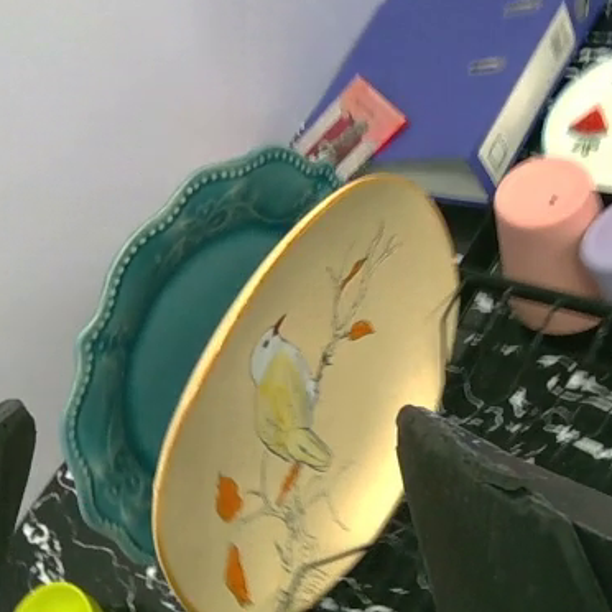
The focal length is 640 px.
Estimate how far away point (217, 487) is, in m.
0.251
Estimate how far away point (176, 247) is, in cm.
25.7
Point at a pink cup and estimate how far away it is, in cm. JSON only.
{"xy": [547, 201], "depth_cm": 43.0}
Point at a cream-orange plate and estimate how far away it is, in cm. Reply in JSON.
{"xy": [277, 479], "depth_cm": 28.3}
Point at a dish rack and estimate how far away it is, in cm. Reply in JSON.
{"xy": [573, 405], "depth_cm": 50.6}
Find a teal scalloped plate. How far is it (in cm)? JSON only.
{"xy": [175, 278], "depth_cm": 27.0}
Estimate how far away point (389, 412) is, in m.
0.331
